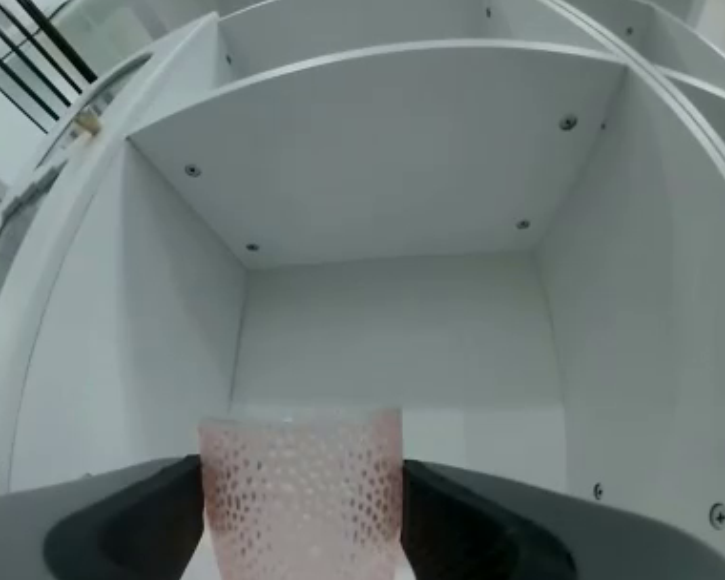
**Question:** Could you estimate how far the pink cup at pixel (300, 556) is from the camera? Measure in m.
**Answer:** 0.064 m

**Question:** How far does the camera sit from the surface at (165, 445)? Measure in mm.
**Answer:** 194 mm

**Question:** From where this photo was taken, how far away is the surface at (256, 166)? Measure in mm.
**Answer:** 235 mm

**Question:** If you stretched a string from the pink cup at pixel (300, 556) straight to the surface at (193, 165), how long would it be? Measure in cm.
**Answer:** 28.3 cm

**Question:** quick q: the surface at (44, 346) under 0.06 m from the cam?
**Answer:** nope

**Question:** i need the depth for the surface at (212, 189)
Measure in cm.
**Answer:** 25.1 cm

